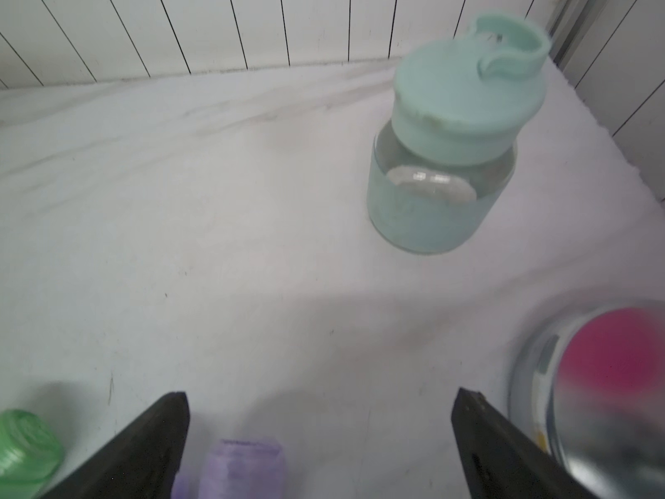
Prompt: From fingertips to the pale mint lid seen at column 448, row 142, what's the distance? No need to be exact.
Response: 121mm from the fingertips.

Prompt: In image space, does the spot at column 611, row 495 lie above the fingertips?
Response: No.

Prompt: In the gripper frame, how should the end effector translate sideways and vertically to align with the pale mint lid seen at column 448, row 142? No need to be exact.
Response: You'd move 60mm to the right and 71mm up.

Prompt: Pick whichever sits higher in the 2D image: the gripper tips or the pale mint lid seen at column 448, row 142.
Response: The pale mint lid seen at column 448, row 142 is higher in the 2D image.

